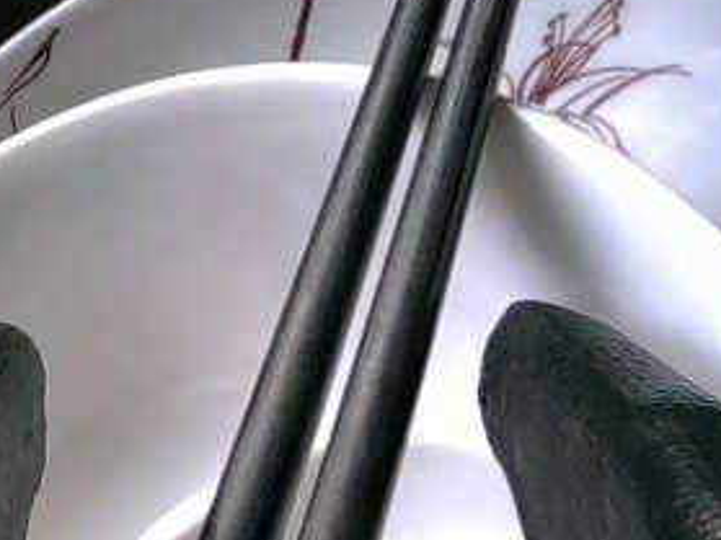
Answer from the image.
[INFO] closer: the chopsticks at (x=412, y=277) or the small dish at (x=125, y=238): The chopsticks
[INFO] point (x=146, y=456) camera depth: 6.0 in
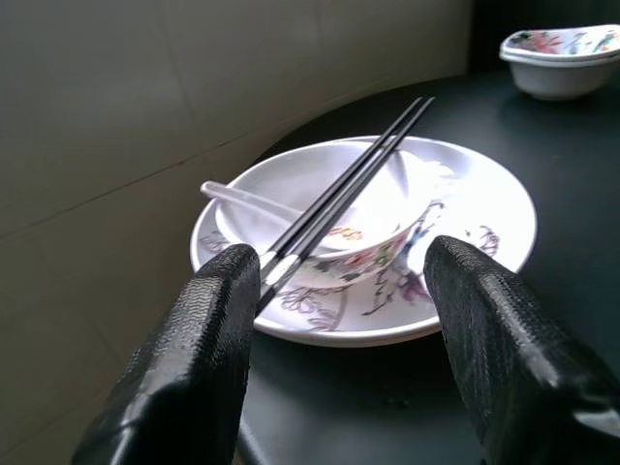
[INFO] closer: point (x=349, y=152) or the shallow bowl at (x=378, y=207): The shallow bowl at (x=378, y=207)
[INFO] the white spoon at (x=237, y=197) camera depth: 10.4 in
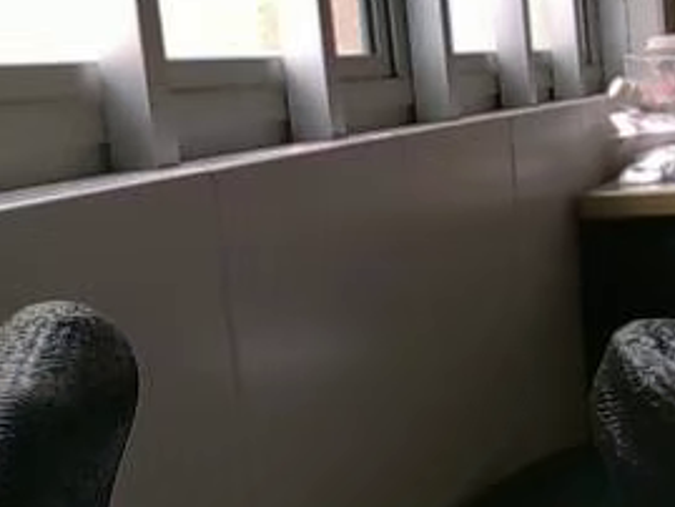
[INFO] closer: point (x=314, y=136) or point (x=63, y=475): Point (x=63, y=475)
[INFO] point (x=575, y=277) camera depth: 37.1 in
